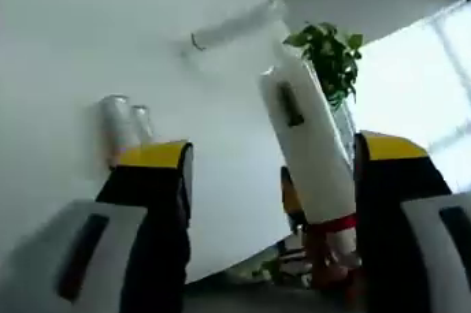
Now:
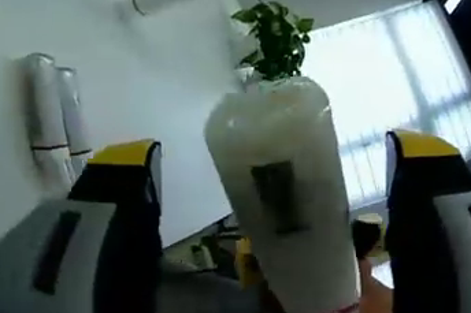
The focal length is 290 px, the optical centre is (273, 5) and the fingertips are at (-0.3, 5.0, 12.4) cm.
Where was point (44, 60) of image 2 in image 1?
[119, 101]
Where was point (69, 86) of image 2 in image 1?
[143, 123]
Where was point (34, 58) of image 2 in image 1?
[110, 100]
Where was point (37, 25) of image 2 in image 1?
[106, 70]
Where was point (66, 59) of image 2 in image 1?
[138, 98]
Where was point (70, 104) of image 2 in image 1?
[146, 138]
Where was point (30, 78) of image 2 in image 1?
[109, 119]
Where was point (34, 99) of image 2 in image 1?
[114, 137]
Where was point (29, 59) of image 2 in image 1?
[105, 102]
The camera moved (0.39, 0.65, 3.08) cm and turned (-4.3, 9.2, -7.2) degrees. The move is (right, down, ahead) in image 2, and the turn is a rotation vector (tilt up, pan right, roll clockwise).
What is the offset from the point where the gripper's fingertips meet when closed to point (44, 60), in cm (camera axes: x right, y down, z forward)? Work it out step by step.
Match in image 1: (119, 101)
Lens distortion: too large to triangulate
Depth by eye: about 18.8 cm
Right of the camera: about -19.7 cm
Down from the camera: about 4.7 cm
Offset = (right, down, depth) - fingertips = (-19.7, 4.7, 18.8) - (-0.3, 5.0, 12.4) = (-19.4, -0.3, 6.4) cm
Between the fingers? no
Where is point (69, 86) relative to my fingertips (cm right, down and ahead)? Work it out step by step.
Match in image 1: (143, 123)
Lens distortion: too large to triangulate
Depth by eye: about 21.1 cm
Right of the camera: about -18.9 cm
Down from the camera: about 7.5 cm
Offset = (right, down, depth) - fingertips = (-18.9, 7.5, 21.1) - (-0.3, 5.0, 12.4) = (-18.6, 2.5, 8.7) cm
Between the fingers? no
